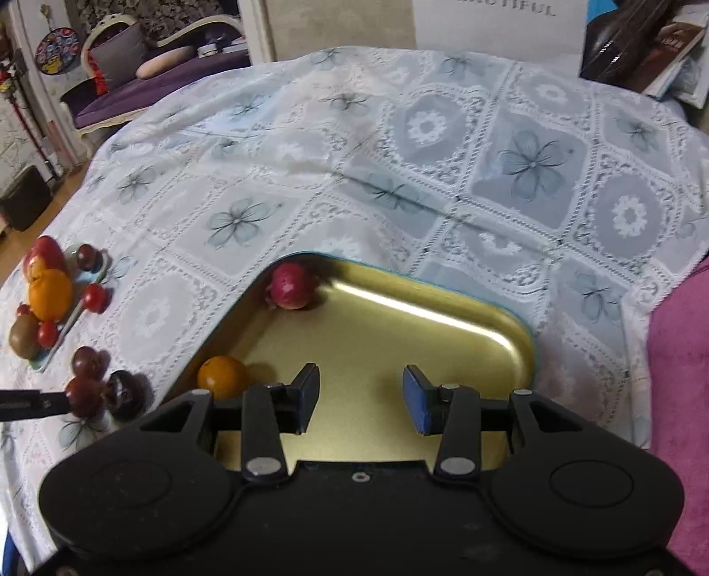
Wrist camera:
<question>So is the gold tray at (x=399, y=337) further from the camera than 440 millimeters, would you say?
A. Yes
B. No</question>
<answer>B. No</answer>
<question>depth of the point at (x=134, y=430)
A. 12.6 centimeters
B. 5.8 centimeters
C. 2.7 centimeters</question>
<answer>B. 5.8 centimeters</answer>
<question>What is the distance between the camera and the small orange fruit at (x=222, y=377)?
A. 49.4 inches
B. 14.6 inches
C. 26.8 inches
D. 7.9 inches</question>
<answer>D. 7.9 inches</answer>
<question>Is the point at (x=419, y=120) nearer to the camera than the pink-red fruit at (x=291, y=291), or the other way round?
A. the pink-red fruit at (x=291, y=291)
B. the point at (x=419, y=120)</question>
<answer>A. the pink-red fruit at (x=291, y=291)</answer>
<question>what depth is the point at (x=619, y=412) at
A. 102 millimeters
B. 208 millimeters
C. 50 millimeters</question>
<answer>B. 208 millimeters</answer>
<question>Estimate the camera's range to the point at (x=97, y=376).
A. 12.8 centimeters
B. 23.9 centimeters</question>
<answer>B. 23.9 centimeters</answer>
